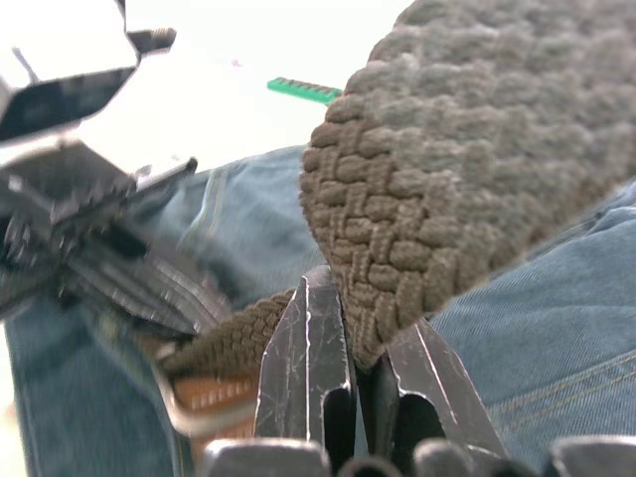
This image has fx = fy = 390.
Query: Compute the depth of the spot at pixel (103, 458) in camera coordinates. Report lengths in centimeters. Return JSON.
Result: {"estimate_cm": 13}
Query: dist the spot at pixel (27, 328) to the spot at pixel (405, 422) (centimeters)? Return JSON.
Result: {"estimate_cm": 18}
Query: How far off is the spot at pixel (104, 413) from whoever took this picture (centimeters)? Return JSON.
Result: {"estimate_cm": 14}
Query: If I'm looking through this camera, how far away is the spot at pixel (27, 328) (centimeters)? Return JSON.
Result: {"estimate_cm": 17}
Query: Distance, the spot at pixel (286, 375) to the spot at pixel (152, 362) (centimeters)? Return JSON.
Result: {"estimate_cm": 10}
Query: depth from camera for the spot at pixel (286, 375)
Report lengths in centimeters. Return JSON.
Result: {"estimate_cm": 6}
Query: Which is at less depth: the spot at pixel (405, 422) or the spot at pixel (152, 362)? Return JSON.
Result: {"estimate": "spot at pixel (405, 422)"}
